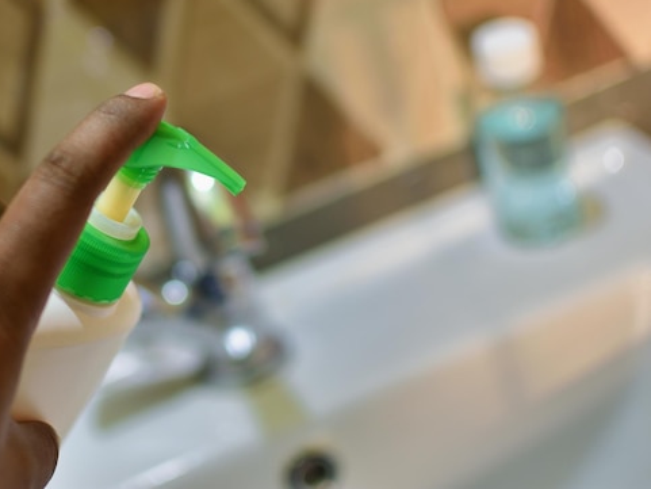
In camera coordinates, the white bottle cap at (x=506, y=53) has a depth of 700 millimetres.
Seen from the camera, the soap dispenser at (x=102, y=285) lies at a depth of 452 millimetres.
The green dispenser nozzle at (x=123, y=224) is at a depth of 455 millimetres.
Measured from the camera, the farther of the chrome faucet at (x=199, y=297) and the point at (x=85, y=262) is the chrome faucet at (x=199, y=297).
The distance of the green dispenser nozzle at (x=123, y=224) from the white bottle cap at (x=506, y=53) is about 310 millimetres.
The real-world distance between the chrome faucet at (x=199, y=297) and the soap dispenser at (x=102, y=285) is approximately 217 millimetres.
